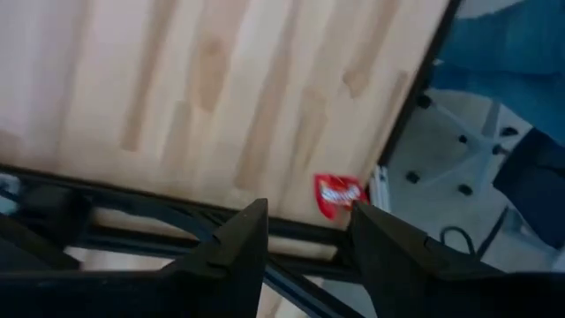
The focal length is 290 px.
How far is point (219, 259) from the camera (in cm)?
6.2
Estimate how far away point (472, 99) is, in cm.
139.7
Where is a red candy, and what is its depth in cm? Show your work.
Position in the image: (338, 192)
Opposite edges: (316, 201), (356, 179)
Size in the image = √((356 − 316)² + (201 − 179)²) = 46 px
Actual size ≈ 6.5 cm
Distance = focal length × actual size ÷ size in the image = 290 × 6.5 ÷ 46 = 41.0 cm
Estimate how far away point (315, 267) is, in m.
0.417
